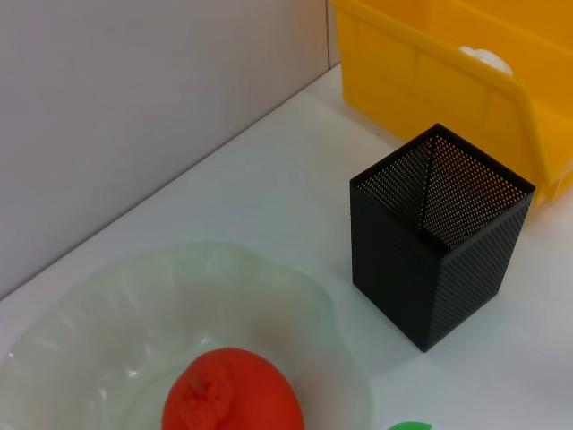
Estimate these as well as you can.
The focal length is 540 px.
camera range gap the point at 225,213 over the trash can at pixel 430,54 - 72 mm
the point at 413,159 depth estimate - 337 mm
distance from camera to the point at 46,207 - 398 mm
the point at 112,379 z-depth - 363 mm
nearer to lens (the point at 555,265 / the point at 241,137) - The point at 555,265
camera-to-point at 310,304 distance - 338 mm
